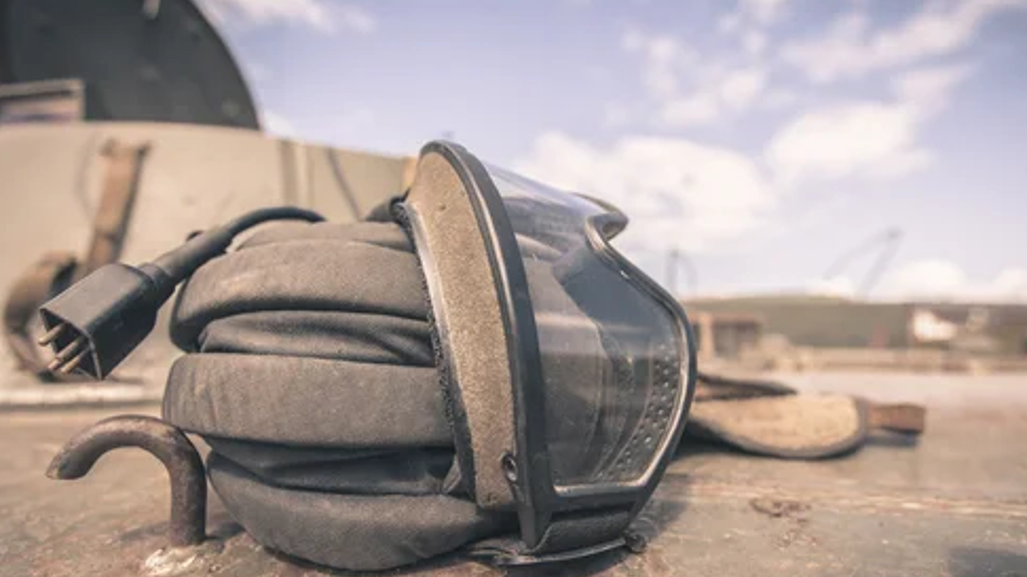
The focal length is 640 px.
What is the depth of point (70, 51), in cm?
101.3
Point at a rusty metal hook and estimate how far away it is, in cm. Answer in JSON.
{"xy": [163, 453], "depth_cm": 32.2}
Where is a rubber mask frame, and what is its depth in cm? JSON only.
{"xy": [518, 358], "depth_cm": 26.2}
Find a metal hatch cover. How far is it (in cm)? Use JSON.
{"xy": [100, 30], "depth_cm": 102.9}
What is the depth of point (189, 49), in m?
1.146
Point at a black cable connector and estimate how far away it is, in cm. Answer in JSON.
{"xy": [134, 299], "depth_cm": 30.2}
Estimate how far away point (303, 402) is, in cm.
28.1
